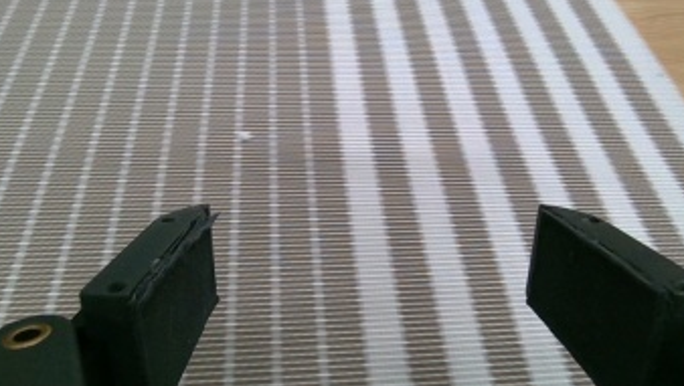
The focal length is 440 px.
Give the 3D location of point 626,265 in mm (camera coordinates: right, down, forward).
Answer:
(45, 12, 69)

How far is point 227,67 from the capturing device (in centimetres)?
18.0

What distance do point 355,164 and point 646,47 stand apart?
15.9 centimetres

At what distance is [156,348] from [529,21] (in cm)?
21.7

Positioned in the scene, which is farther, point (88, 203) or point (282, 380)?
point (88, 203)

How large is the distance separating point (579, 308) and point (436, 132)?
0.328 ft

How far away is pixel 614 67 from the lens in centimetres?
19.9

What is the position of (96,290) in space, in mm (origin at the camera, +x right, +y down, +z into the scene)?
(-35, 14, 62)

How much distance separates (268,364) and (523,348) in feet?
0.24

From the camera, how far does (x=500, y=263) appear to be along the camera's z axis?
139 millimetres

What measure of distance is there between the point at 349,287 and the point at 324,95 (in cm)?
8.0

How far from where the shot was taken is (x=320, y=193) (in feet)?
0.49

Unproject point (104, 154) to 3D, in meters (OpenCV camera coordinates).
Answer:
(-0.083, -0.013, 0.151)

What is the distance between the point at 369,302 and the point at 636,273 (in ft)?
0.24

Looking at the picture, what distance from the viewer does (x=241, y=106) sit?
0.17m

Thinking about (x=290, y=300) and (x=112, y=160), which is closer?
(x=290, y=300)

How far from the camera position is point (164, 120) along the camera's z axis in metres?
0.16

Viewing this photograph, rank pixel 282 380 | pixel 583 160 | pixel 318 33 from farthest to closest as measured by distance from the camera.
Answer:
pixel 318 33 > pixel 583 160 > pixel 282 380

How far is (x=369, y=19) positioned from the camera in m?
0.20

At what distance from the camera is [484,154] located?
0.538 ft

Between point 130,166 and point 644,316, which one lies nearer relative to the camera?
point 644,316

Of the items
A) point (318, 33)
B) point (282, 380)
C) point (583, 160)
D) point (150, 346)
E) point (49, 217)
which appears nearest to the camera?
point (150, 346)

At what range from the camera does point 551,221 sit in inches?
3.41
